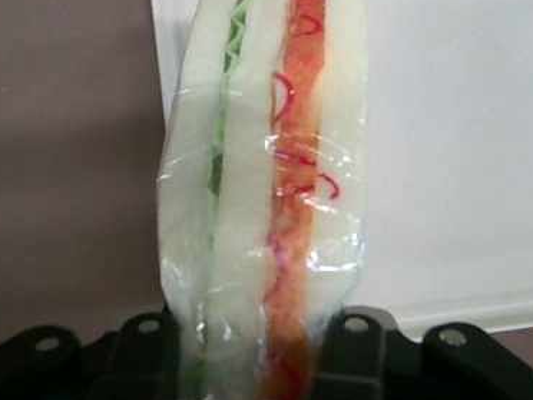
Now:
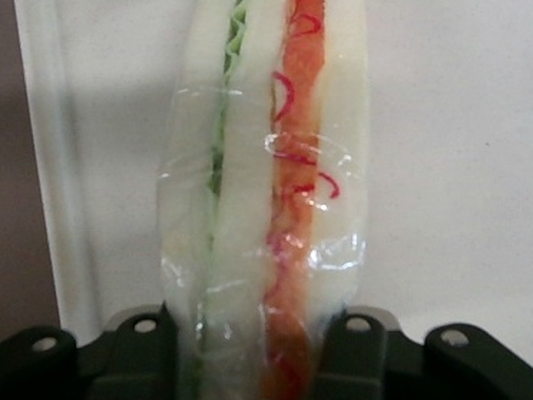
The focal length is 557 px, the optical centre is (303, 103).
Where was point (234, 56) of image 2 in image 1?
moved
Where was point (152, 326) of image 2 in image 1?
on the gripper
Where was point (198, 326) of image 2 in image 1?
moved
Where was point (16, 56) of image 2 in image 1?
[149, 63]
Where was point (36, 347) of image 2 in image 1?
on the gripper
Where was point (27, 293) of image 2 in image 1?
[152, 233]
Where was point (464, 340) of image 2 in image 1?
on the gripper
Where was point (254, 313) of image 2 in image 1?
moved
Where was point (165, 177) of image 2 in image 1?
moved
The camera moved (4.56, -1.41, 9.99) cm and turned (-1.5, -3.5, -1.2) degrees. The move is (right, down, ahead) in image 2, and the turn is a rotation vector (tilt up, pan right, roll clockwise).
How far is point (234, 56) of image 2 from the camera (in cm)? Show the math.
Same point in image 1: it moved, so can't triangulate
Depth ≈ 15.2 cm
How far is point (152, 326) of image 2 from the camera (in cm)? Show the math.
Same point in image 1: it moves with the camera, so can't triangulate
Depth ≈ 11.9 cm
